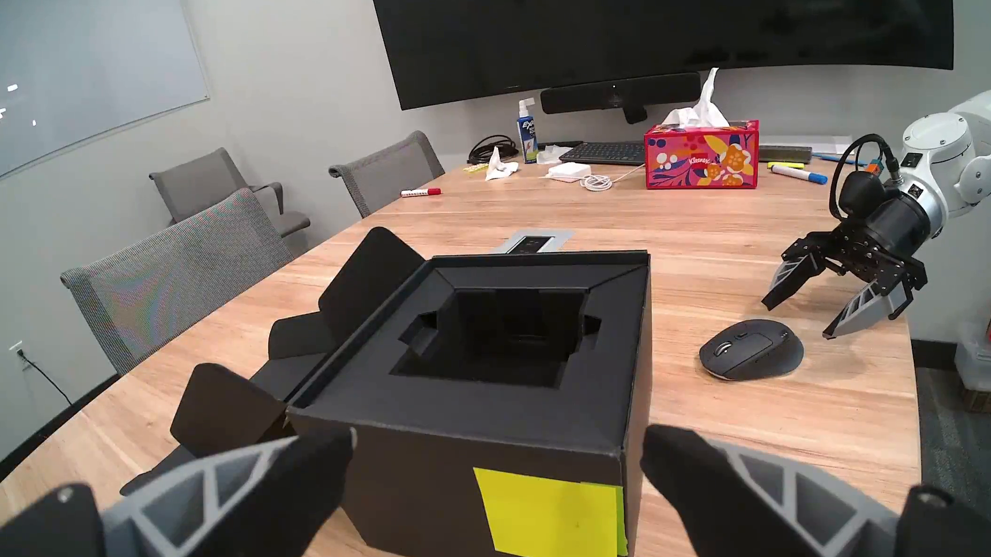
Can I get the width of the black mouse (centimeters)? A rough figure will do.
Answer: 6 centimeters
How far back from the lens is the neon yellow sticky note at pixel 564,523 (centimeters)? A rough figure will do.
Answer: 24 centimeters
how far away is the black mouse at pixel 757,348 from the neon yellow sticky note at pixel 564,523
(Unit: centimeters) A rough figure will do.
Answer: 29 centimeters
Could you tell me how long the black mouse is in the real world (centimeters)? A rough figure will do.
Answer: 10 centimeters
